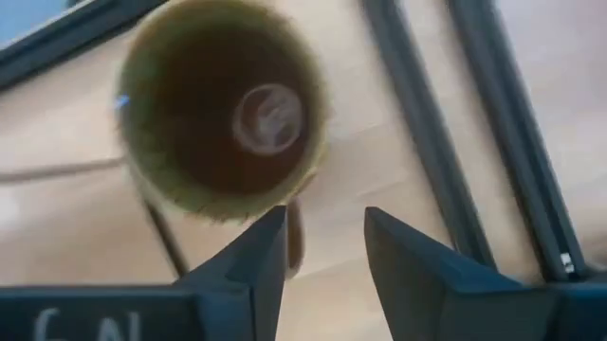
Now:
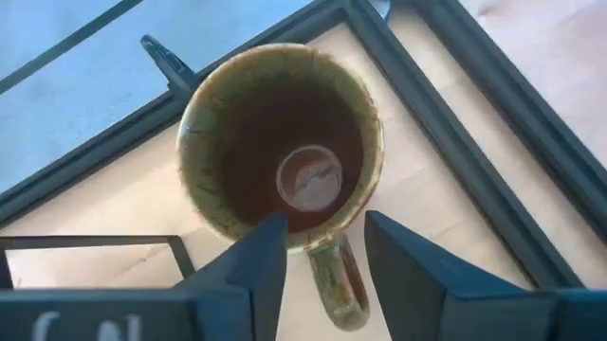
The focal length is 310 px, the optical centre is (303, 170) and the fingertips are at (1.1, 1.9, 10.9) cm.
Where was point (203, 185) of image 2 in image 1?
[145, 143]
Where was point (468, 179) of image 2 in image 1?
[421, 144]
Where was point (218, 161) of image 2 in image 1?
[161, 112]
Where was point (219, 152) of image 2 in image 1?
[161, 103]
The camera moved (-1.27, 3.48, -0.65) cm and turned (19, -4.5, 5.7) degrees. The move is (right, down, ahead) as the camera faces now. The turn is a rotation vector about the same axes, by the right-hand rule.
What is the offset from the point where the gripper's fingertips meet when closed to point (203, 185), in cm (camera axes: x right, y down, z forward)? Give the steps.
In image 1: (145, 143)
Lens distortion: small
Without the rotation = (145, 143) rotated by (-19, 4.5, -5.7) degrees = (173, 261)
Parallax in y = 261 - 185 = 76 px
Pixels from centre = 261 - 170 = 91 px
Depth = (focal length * move down - pixels from centre * move ahead) / parallax = (310 * 3.48 - 91 * (-0.65)) / 76 = (1078.8 - (-59.15)) / 76 = 1137.95 / 76 = 15.0 cm
Right of the camera = (x - centre x) * depth / focal length = (203 - 303) * 15.0 / 310 = -4.8 cm
Down from the camera = (y - centre y) * depth / focal length = (185 - 170) * 15.0 / 310 = 0.7 cm
Offset = (right, down, depth) - fingertips = (-4.8, 0.7, 15.0) - (1.1, 1.9, 10.9) = (-5.9, -1.2, 4.1) cm
Would the fingertips close on that exact spot? no
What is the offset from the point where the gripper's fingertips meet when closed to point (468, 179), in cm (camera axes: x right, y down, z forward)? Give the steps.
In image 1: (421, 144)
Lens distortion: small
Without the rotation = (421, 144) rotated by (-19, 4.5, -5.7) degrees = (455, 235)
Parallax in y = 235 - 179 = 56 px
Pixels from centre = 235 - 170 = 65 px
Depth = (focal length * move down - pixels from centre * move ahead) / parallax = (310 * 3.48 - 65 * (-0.65)) / 56 = (1078.8 - (-42.25)) / 56 = 1121.05 / 56 = 20.0 cm
Right of the camera = (x - centre x) * depth / focal length = (468 - 303) * 20.0 / 310 = 10.6 cm
Down from the camera = (y - centre y) * depth / focal length = (179 - 170) * 20.0 / 310 = 0.6 cm
Offset = (right, down, depth) - fingertips = (10.6, 0.6, 20.0) - (1.1, 1.9, 10.9) = (9.5, -1.3, 9.1) cm
Would the fingertips close on that exact spot? no
